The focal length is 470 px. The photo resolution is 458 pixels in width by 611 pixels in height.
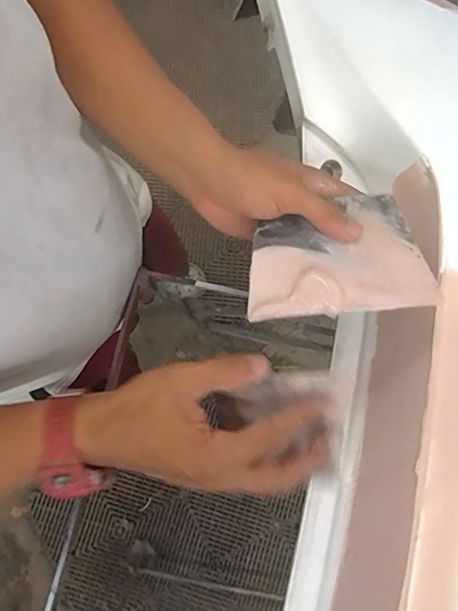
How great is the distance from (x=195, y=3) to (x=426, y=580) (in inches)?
73.34

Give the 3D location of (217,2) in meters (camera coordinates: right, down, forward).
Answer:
(-0.040, -1.082, 1.626)

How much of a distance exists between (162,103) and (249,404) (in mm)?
248

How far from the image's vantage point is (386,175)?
1.557 feet

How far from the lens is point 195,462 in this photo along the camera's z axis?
12.66 inches

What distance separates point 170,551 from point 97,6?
4.515 ft

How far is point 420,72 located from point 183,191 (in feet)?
1.164

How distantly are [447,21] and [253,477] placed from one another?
1.875 feet

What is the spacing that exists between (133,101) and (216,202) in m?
0.105

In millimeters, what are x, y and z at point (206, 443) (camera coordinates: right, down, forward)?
(-15, 92, 322)

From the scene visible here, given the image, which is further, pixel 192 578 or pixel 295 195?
pixel 192 578

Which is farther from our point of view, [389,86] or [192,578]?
[192,578]

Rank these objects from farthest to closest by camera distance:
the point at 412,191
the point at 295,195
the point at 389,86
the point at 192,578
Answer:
the point at 192,578 → the point at 389,86 → the point at 412,191 → the point at 295,195

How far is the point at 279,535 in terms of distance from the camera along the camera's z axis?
4.459ft

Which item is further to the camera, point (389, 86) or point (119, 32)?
point (389, 86)

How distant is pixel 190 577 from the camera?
4.410 feet

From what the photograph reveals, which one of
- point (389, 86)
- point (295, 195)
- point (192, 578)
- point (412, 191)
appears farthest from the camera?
point (192, 578)

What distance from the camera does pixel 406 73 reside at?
544 millimetres

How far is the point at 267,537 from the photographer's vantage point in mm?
1365

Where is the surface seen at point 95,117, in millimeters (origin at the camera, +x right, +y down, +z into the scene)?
(-112, -159, 391)

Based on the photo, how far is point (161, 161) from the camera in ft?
1.272

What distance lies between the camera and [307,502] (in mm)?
448

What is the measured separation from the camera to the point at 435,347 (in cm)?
38.5
